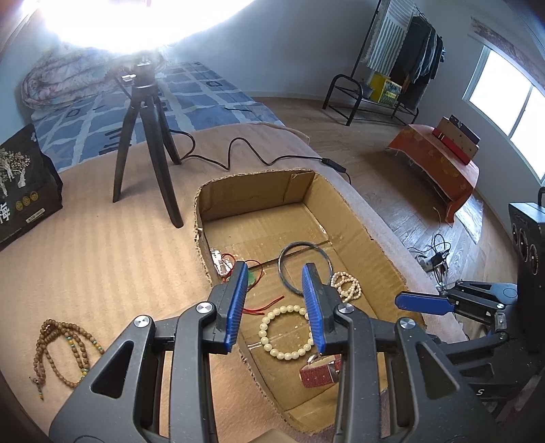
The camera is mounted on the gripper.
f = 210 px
**Question:** Please compute the straight-line distance between the pink blanket located at (x=102, y=266) and point (x=260, y=195). Use meters.
**Answer:** 0.227

**Question:** Please compute the straight-line distance between point (x=308, y=72) and point (x=375, y=160). Use meters.
**Answer:** 1.033

**Question:** Please compute the straight-line distance between point (x=315, y=351) and point (x=216, y=209). Use meters.
**Answer:** 0.200

**Question:** Please compute the straight-line distance between point (x=211, y=156) and point (x=252, y=321). Use meters.
**Answer:** 0.282

**Question:** Which object, point (x=315, y=351) or point (x=216, y=209), has more distance to the camera?
**Answer:** point (x=216, y=209)

**Question:** Looking from the camera, how much further away is point (x=375, y=160) than the pink blanket located at (x=102, y=266)? Use meters.
**Answer:** 1.059

**Question:** between point (x=252, y=321) and point (x=308, y=72) which is further from camera
**Answer:** point (x=308, y=72)

**Question:** Now determine: point (x=260, y=195) or point (x=211, y=156), which is farther from the camera?
**Answer:** point (x=211, y=156)

